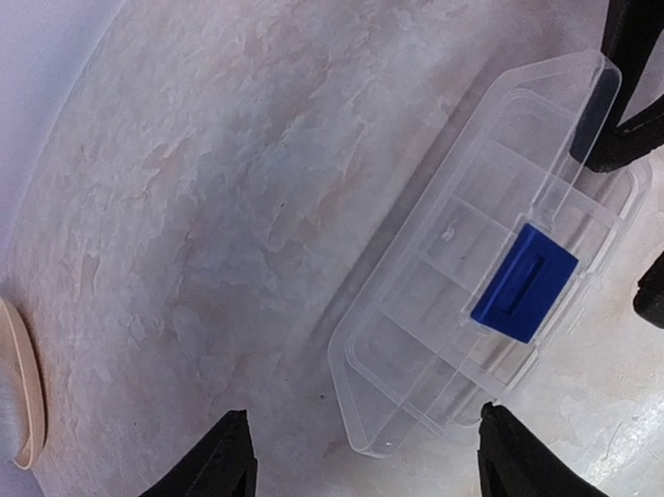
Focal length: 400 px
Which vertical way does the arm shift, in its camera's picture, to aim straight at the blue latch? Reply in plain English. In my own camera frame, to point at the blue latch I have to go up.
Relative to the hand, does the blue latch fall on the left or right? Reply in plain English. Aligning the TCP with the blue latch requires a shift to the right.
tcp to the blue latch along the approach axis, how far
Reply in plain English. The approach depth from the fingertips to the blue latch is about 1.0cm.
